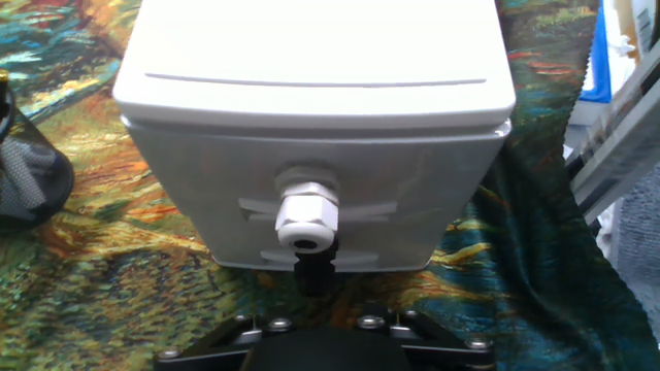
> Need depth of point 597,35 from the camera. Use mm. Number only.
456
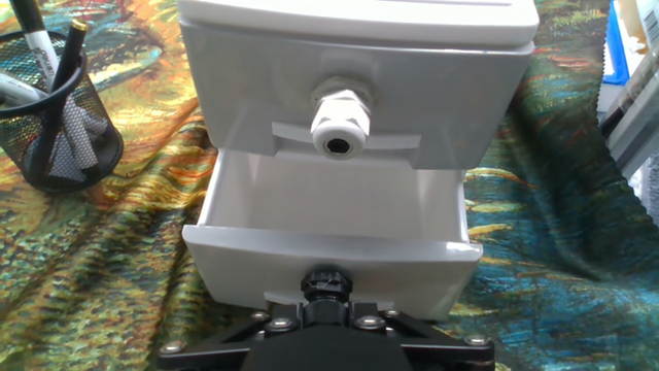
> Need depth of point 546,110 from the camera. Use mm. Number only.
436
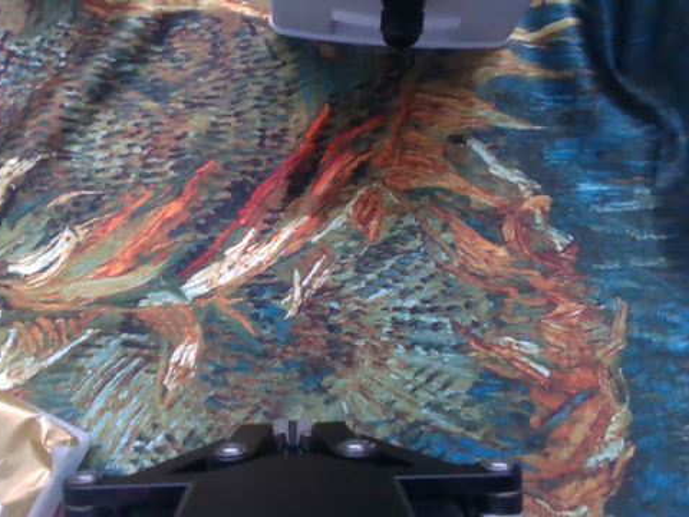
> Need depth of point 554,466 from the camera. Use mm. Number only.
416
